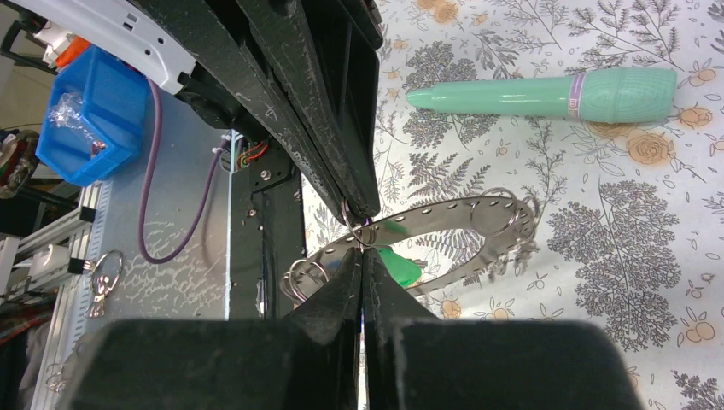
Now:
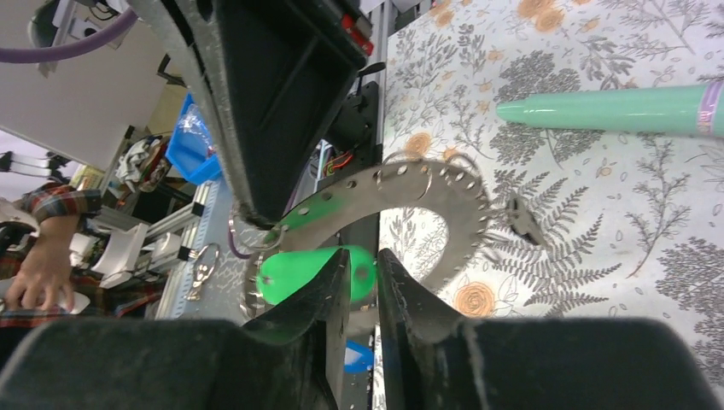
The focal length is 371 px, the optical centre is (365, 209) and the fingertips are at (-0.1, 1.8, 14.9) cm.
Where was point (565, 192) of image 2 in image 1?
[472, 171]
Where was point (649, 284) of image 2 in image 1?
[542, 244]
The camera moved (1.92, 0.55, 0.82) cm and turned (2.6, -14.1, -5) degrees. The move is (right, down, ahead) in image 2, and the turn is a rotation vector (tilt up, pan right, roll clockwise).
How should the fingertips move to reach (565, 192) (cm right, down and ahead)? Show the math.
Same point in image 1: (472, 171)
Lens distortion: small, but the shift is too small to rely on once the turn is undone
Depth ≈ 32.5 cm
Right of the camera ≈ 17.7 cm
Down from the camera ≈ -1.5 cm
From the fingertips = (right, down, depth) - fingertips = (17.7, -1.5, 32.5) - (-0.1, 1.8, 14.9) = (17.8, -3.3, 17.6) cm
Between the fingers? no
